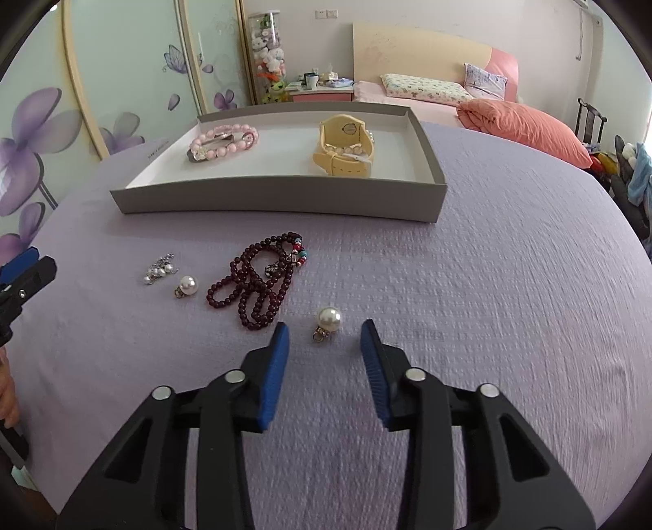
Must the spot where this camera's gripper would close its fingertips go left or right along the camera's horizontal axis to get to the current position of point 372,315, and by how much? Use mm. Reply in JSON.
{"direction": "right", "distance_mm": 25}

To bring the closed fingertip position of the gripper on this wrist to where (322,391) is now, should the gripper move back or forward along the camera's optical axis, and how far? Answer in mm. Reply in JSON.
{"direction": "back", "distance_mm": 19}

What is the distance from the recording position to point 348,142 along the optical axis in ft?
0.798

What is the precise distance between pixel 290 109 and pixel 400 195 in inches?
9.69

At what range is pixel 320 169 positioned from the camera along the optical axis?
0.228 m

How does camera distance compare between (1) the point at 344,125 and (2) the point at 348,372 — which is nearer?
(2) the point at 348,372

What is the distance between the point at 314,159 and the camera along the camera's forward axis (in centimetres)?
21.6

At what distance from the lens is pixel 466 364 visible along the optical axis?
0.112 m

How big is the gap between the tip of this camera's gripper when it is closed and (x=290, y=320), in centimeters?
2.2

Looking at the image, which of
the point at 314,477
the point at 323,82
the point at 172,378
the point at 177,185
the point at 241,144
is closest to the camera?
the point at 314,477

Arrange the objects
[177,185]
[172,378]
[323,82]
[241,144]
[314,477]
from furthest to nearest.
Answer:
1. [323,82]
2. [241,144]
3. [177,185]
4. [172,378]
5. [314,477]

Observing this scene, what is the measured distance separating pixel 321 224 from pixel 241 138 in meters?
0.201

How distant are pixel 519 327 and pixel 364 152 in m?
0.215

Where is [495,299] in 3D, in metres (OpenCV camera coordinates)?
(0.110, 0.023, 0.135)

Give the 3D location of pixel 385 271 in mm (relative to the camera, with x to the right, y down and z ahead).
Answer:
(37, 4, 153)

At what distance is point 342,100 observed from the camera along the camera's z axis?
1.559 metres

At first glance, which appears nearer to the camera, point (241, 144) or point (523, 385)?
point (523, 385)

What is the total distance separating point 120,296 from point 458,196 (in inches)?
11.90

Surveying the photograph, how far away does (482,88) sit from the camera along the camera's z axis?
134.6cm

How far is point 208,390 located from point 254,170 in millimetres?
221

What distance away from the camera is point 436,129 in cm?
31.0

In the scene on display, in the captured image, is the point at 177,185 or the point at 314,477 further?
the point at 177,185

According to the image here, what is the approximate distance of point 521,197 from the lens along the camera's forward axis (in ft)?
0.671

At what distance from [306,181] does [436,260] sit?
0.335 ft

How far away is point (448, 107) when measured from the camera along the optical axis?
1.268 metres

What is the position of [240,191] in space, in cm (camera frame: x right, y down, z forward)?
(-6.4, -5.5, 17.7)

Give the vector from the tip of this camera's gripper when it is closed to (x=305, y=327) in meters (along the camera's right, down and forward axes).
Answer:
(-0.012, -0.003, 0.004)
